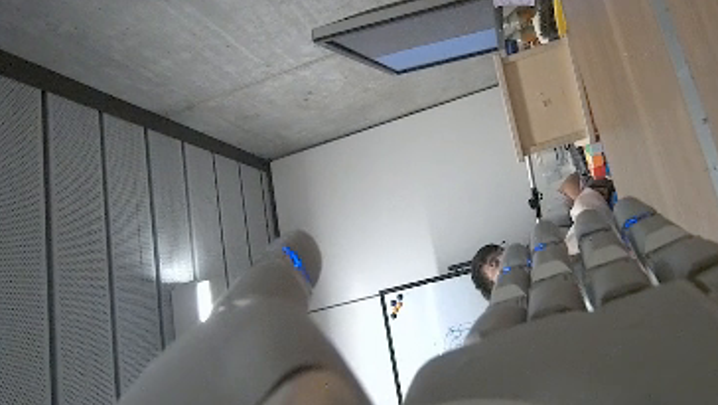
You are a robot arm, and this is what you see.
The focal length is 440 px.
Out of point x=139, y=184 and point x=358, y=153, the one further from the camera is point x=358, y=153.
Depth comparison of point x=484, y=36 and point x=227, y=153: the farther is point x=227, y=153.
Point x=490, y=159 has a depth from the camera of 2.3 metres.
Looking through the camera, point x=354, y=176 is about 2.6 metres away.
